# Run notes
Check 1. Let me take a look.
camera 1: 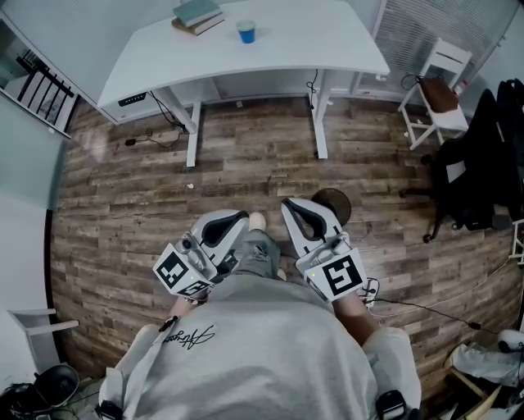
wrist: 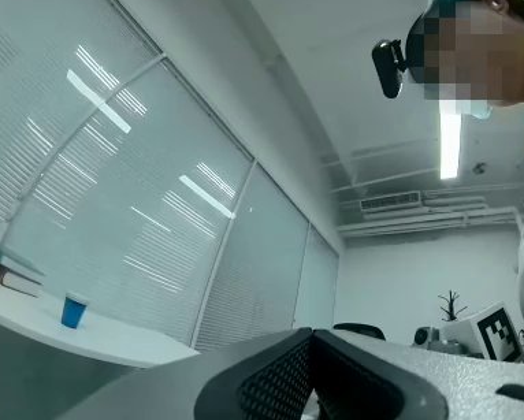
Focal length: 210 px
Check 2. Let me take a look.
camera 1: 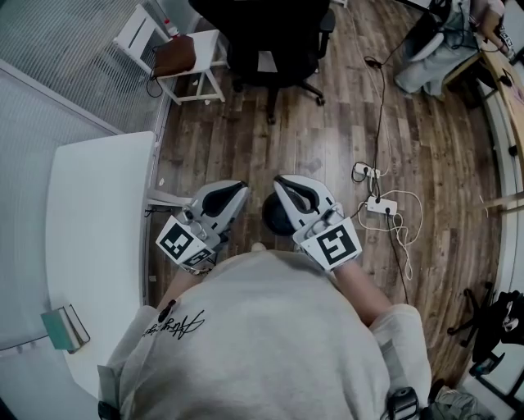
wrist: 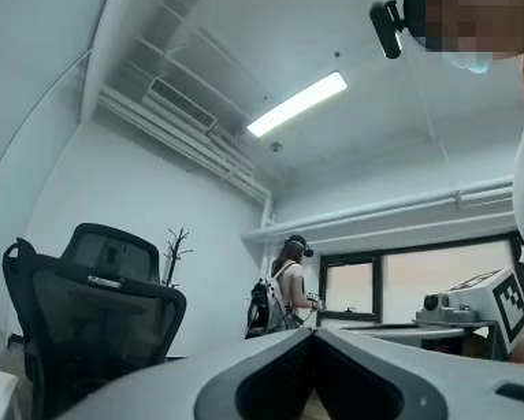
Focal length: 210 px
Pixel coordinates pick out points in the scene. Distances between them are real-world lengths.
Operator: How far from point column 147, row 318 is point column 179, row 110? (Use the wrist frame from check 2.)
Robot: 2.48 meters
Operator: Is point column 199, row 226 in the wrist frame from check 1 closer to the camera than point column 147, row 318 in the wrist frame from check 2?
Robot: No
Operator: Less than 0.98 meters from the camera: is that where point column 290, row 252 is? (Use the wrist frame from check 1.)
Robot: No
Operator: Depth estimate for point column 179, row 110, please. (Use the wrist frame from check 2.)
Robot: 2.44 meters
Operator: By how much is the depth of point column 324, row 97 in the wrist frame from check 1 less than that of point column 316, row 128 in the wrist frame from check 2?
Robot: 0.55 meters
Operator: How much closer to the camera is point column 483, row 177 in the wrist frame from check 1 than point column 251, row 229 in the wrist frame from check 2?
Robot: 1.85 meters
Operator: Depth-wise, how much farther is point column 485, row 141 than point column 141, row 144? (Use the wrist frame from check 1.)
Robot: 0.41 meters
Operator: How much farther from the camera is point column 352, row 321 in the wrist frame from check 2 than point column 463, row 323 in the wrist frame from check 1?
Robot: 2.21 meters
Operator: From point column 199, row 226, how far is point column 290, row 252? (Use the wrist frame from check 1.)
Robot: 1.06 meters
